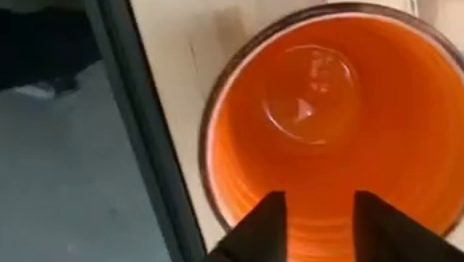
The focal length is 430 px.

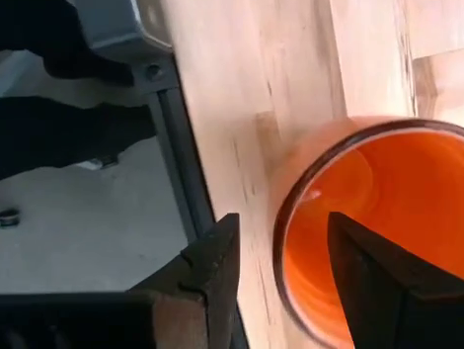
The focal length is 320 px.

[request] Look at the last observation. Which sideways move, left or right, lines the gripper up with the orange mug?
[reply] Right.
